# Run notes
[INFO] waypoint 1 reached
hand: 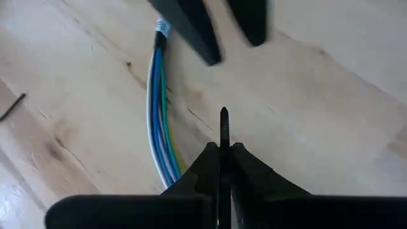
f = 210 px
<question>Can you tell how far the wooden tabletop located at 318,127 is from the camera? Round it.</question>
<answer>Roughly 0.13 metres.</answer>
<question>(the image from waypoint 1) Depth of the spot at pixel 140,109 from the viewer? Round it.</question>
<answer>Around 0.16 metres.</answer>
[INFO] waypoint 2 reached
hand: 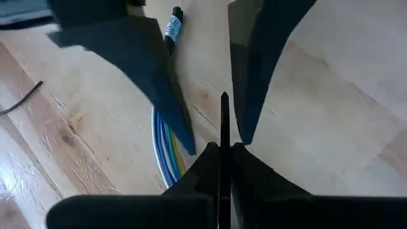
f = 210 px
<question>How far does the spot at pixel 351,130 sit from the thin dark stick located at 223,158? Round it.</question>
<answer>Looks like 0.10 metres.</answer>
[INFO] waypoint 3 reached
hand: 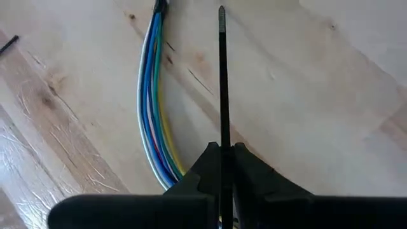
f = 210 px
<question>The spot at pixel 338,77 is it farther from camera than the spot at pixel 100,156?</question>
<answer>no</answer>
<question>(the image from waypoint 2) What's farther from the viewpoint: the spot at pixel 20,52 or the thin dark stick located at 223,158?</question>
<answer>The spot at pixel 20,52 sits farther back.</answer>
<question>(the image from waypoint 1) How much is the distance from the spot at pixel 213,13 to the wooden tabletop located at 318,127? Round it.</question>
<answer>I get 0.11 metres.</answer>
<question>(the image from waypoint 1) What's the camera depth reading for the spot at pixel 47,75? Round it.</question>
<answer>Maybe 0.19 metres.</answer>
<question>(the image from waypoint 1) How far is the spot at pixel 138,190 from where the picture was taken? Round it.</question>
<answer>Around 0.15 metres.</answer>
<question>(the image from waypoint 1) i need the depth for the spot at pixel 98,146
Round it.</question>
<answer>Its depth is about 0.16 metres.</answer>
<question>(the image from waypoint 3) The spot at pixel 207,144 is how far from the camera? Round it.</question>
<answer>It's 0.14 metres away.</answer>
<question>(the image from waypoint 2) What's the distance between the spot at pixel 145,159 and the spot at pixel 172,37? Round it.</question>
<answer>Best guess: 0.10 metres.</answer>
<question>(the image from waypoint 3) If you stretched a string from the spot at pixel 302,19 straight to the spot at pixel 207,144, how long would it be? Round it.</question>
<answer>It's about 0.11 metres.</answer>
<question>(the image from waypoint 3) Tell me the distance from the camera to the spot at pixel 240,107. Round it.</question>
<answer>Maybe 0.14 metres.</answer>
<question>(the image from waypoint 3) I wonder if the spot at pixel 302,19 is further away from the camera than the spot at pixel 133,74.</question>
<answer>no</answer>
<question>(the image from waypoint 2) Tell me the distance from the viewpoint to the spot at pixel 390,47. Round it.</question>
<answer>The spot at pixel 390,47 sits about 0.13 metres away.</answer>
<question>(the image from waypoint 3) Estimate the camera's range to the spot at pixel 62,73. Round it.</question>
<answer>Depth: 0.17 metres.</answer>
